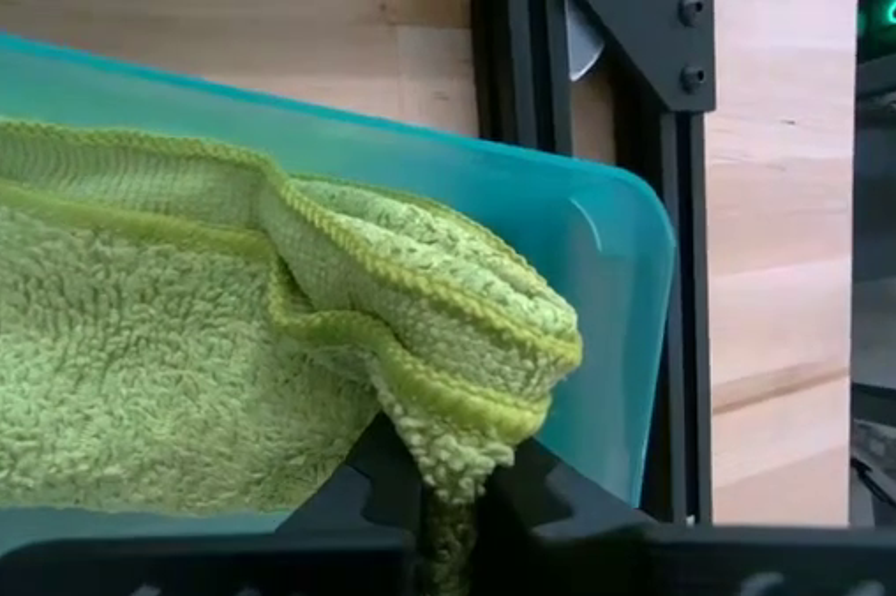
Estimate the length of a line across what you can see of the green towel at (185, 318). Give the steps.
Real span ≈ 7.0 cm
Endpoints: (167, 513), (202, 142)
Apparent span = √((202 − 167)² + (513 − 142)²) = 373 px
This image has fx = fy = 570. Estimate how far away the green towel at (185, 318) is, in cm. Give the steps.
Distance = focal length × real span ÷ apparent span = 570 × 7.0 ÷ 373 = 10.7 cm
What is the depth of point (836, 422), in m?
0.259
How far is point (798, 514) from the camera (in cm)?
25.4
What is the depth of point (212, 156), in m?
0.107
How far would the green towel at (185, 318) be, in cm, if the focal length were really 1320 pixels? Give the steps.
Distance = focal length × real span ÷ apparent span = 1320 × 7.0 ÷ 373 = 24.8 cm
